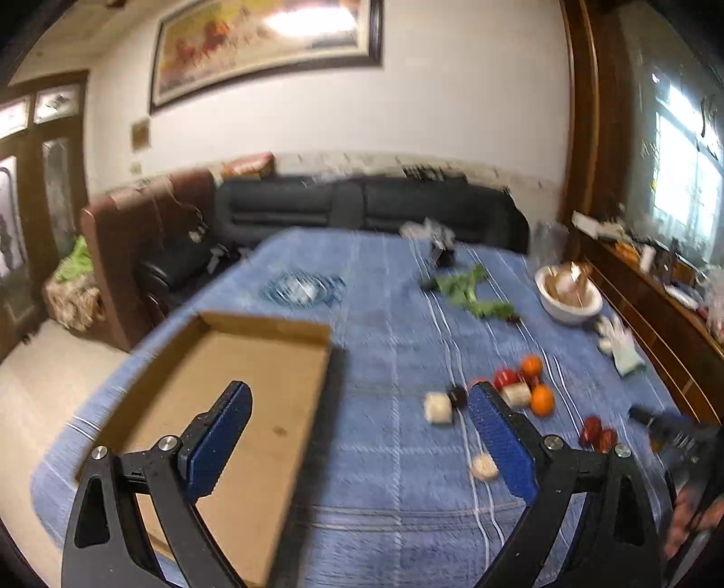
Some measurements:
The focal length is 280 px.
Question: Quick sanity check: the cardboard box at x=235, y=362 more than 0.6m out from the camera?
Answer: no

Question: Between the spot at x=402, y=145 and the cardboard box at x=235, y=362, how far is it?
Answer: about 1.522m

Question: How much farther away does the spot at x=554, y=426 sit than the spot at x=497, y=499?
Answer: about 0.062m

